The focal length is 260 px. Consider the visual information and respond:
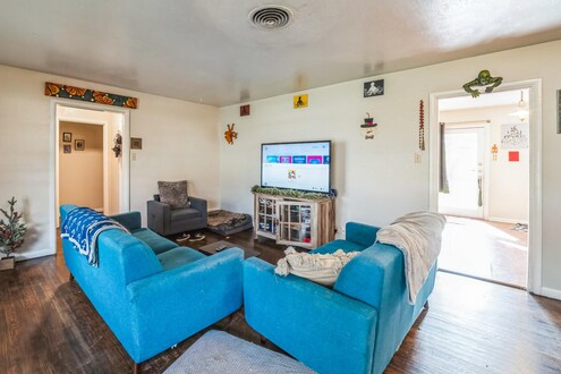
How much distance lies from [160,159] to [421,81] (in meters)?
4.16

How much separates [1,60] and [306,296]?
13.4 feet

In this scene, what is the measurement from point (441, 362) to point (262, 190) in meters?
2.97

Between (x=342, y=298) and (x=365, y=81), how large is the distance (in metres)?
3.08

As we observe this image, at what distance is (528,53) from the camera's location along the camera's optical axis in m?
2.71

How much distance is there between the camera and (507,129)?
18.8ft

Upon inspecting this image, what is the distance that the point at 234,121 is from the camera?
206 inches

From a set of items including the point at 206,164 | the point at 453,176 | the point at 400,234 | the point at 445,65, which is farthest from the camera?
the point at 453,176

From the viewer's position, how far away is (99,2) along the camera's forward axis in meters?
1.63

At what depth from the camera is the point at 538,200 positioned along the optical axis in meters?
2.83

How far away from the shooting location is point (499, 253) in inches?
157

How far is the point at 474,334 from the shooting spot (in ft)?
7.29

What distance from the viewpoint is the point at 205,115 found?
519 cm

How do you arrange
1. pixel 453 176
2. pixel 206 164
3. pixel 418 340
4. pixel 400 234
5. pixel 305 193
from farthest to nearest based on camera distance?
pixel 453 176
pixel 206 164
pixel 305 193
pixel 418 340
pixel 400 234

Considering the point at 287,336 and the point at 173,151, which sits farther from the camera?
the point at 173,151

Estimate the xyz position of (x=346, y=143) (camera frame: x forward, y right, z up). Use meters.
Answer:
(3.87, 0.93, 0.66)

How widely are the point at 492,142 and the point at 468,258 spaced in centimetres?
350

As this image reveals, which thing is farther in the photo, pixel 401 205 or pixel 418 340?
pixel 401 205

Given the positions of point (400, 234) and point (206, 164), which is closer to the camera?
point (400, 234)

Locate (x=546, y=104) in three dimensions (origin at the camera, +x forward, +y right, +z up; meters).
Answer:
(2.70, 2.54, 0.82)

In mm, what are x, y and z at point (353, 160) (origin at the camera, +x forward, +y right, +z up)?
(3842, 1013, 411)

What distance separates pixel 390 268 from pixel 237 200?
13.6ft

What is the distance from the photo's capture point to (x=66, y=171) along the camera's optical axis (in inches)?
202
